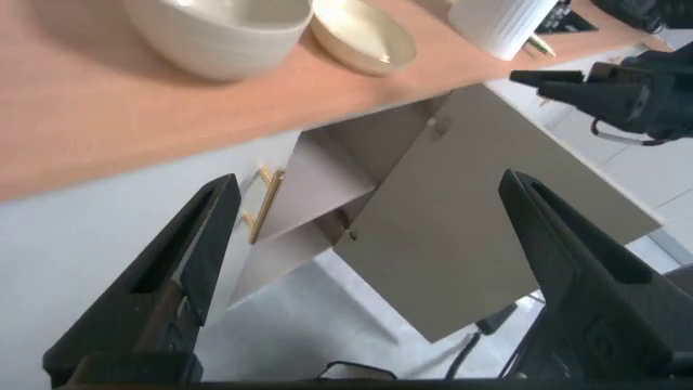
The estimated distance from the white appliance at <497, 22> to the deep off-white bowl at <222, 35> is 53 centimeters.
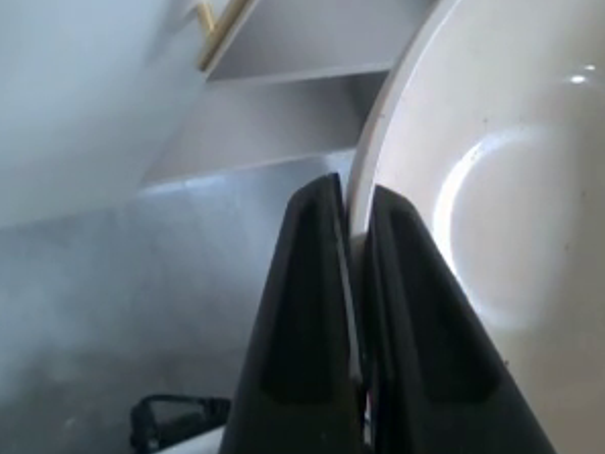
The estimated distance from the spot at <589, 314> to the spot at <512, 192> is 4 centimeters.
